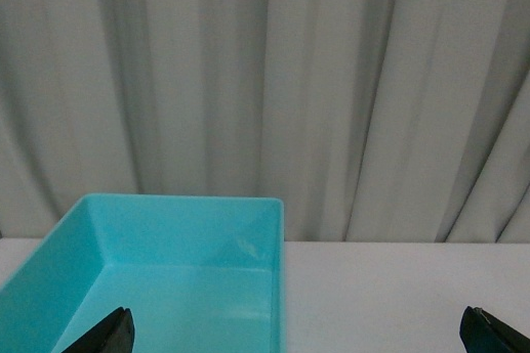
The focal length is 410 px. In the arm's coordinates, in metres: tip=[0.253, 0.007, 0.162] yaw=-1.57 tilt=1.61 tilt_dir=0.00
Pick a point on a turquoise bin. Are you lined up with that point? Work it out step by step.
Turquoise bin: at (178, 280)
Where the gripper would land if lowered vertically: below the picture
Gap right in the picture ~ -0.095 m
Gap up in the picture ~ 0.334 m
Picture right, in the arm's axes = (cos(yaw), sin(yaw)) = (cos(-1.57), sin(-1.57)) = (0.001, -1.000)
Picture up, in the arm's axes = (-sin(yaw), cos(yaw)) = (1.000, 0.001)
Move = gap right * picture right + gap up * picture up = -0.095 * (0.001, -1.000) + 0.334 * (1.000, 0.001) = (0.334, 0.095) m
New position = tip + move = (0.253, 0.007) + (0.334, 0.095) = (0.587, 0.102) m
Length of the move = sqrt(0.334**2 + 0.095**2) = 0.347 m
Lined up (within 0.02 m)? 0.347 >= 0.02, so no
